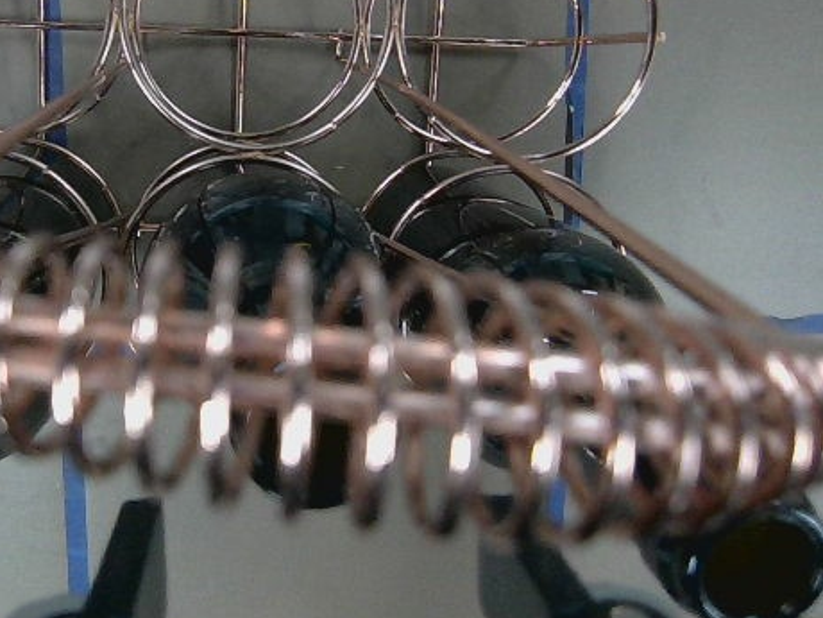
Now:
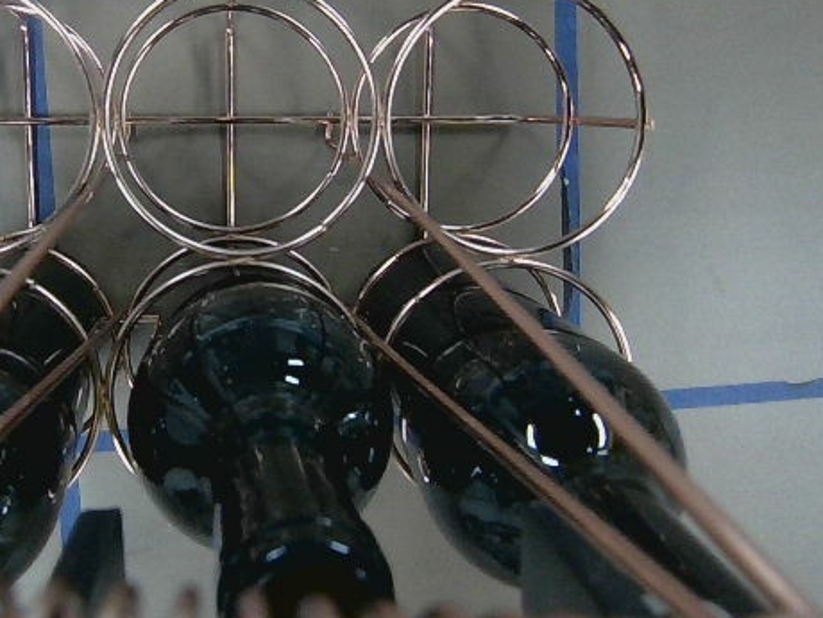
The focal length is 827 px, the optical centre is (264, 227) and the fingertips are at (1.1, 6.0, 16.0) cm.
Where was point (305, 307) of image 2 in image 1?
[315, 191]
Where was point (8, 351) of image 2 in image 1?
[18, 234]
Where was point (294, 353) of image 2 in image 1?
[303, 235]
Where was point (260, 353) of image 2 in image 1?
[269, 233]
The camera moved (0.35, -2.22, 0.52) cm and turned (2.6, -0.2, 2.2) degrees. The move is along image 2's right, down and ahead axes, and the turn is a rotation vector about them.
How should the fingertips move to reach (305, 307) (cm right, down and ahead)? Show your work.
In image 1: (315, 191)
Lens distortion: small
Corrected for the turn = (315, 191) rotated by (-2.6, 0.2, -2.2) degrees = (317, 227)
Parallax in y = 227 - 307 = -80 px
Pixels from centre = 227 - 227 = 0 px
Depth = (focal length × move down - pixels from centre × move ahead) / parallax = (827 × (-2.22) - 0 × 0.52) / (-80) = (-1835.94 - 0) / (-80) = -1835.94 / (-80) = 22.9 cm
Right of the camera = (x - centre x) × depth / focal length = (305 - 264) × 22.9 / 827 = 1.1 cm
Down from the camera = (y - centre y) × depth / focal length = (307 - 227) × 22.9 / 827 = 2.2 cm
From the fingertips = (right, down, depth) - fingertips = (1.1, 2.2, 22.9) - (1.1, 6.0, 16.0) = (0.0, -3.8, 6.9) cm
Between the fingers? no
